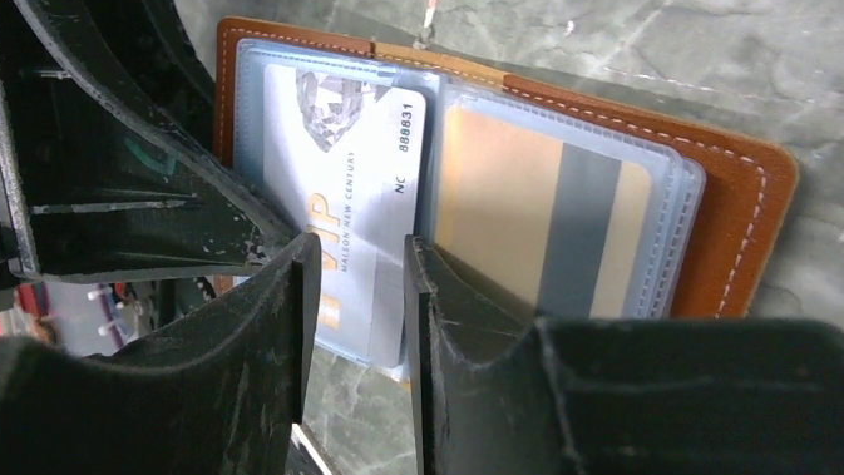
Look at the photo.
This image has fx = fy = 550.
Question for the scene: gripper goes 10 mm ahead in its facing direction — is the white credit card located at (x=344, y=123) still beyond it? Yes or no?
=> yes
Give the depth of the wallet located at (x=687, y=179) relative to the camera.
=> 92 mm
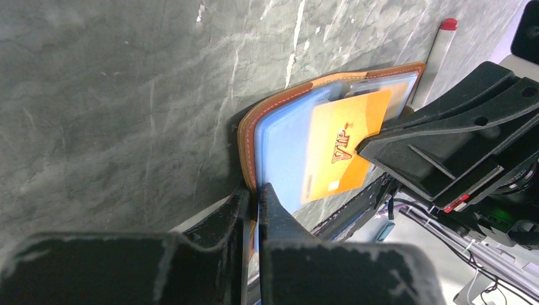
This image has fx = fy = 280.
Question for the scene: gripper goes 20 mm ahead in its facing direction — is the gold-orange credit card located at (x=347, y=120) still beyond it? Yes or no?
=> yes
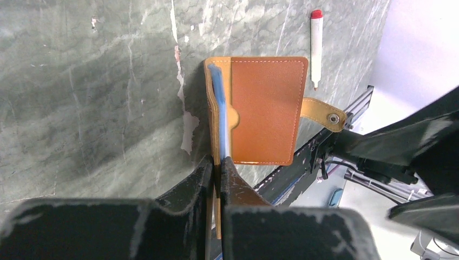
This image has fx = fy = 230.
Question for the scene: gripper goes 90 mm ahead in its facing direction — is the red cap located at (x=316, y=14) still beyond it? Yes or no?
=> yes
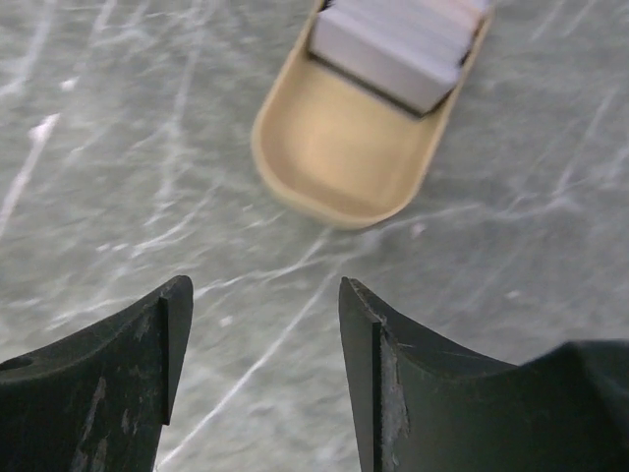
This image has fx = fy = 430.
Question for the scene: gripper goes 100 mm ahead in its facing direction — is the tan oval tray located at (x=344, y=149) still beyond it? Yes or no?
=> yes
